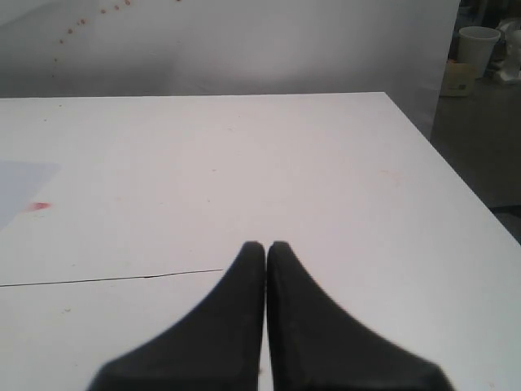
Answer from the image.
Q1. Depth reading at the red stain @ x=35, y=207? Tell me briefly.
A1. 41.8 centimeters.

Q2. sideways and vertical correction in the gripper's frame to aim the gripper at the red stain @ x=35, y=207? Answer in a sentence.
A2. Move 23.0 centimeters left and 10.0 centimeters down.

